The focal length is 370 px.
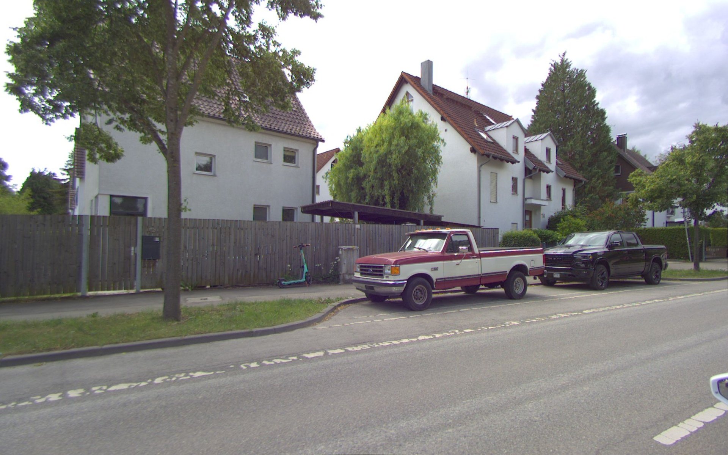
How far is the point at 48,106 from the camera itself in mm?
7613

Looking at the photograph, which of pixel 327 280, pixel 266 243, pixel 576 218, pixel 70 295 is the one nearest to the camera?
pixel 70 295

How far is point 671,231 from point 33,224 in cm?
3476

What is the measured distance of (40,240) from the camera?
8.67 m

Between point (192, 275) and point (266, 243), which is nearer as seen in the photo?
point (192, 275)

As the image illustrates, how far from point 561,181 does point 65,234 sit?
92.5ft

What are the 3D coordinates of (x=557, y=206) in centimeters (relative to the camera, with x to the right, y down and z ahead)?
(1362, -159, 2659)

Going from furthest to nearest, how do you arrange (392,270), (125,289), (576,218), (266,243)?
(576,218) > (266,243) > (125,289) > (392,270)

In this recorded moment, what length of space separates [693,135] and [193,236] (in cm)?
2122

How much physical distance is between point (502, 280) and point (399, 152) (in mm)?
8133

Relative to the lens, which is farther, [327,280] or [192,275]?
[327,280]

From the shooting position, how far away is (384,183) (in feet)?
53.7

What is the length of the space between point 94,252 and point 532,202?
23.5 m

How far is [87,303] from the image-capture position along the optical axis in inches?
319

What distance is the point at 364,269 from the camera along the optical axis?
9055mm

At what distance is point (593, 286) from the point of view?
39.8 ft

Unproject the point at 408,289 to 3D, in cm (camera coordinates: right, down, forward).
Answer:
(92, 125, 817)

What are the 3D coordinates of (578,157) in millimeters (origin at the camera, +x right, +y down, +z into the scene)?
(18405, -6102, 32537)

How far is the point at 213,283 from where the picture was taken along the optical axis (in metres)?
10.7

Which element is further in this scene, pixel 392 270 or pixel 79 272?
pixel 79 272

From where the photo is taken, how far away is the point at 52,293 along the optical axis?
29.0 ft

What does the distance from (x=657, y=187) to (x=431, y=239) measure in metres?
13.4

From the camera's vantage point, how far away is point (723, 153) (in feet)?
54.6
